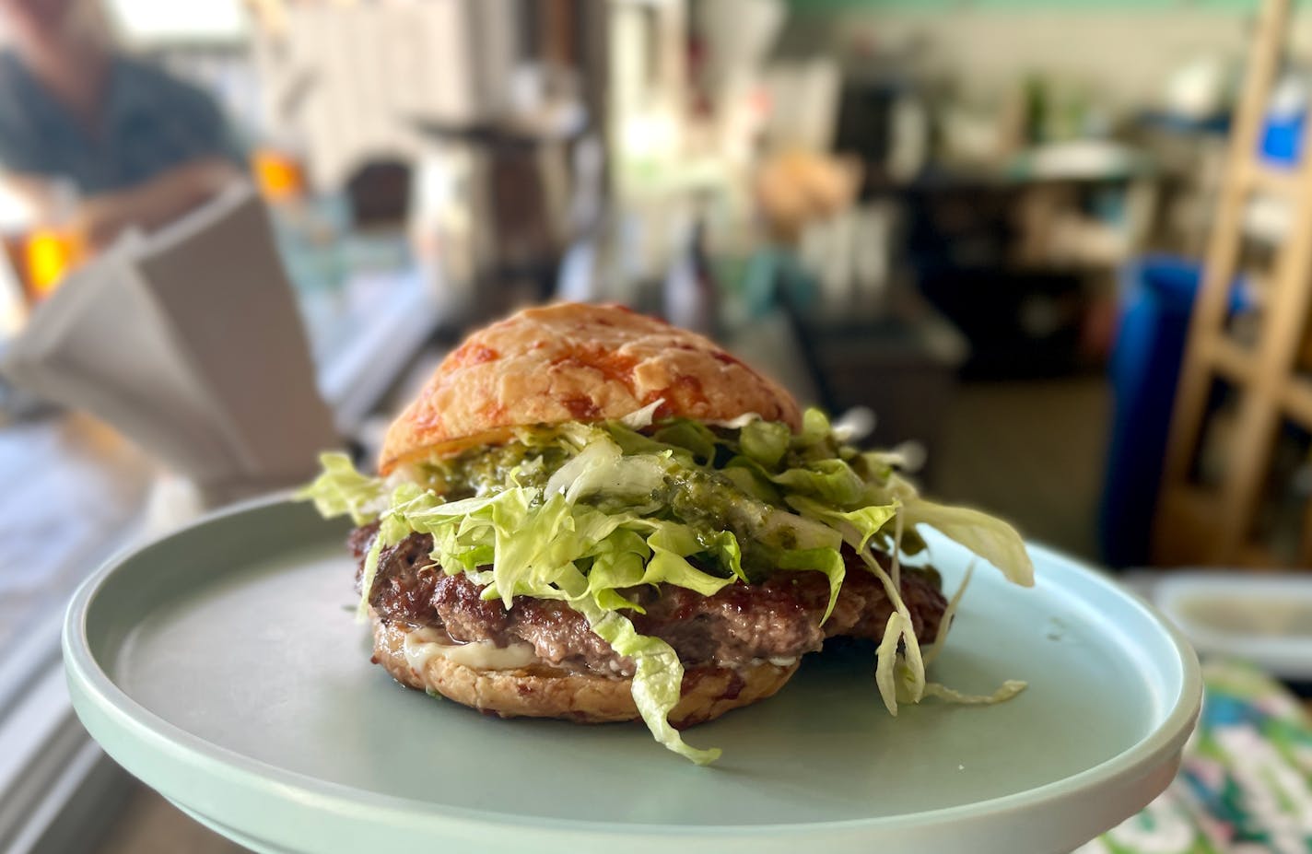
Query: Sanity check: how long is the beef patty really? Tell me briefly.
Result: I make the beef patty about 0.135 metres.
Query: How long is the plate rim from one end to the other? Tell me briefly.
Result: Best guess, 0.218 metres.
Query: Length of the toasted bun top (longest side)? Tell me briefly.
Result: 0.097 metres or so.
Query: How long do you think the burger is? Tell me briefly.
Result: 0.179 metres end to end.
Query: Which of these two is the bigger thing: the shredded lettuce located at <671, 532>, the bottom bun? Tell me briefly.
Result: The shredded lettuce, at its longest.
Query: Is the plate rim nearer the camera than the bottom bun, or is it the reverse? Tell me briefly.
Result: The plate rim is in front.
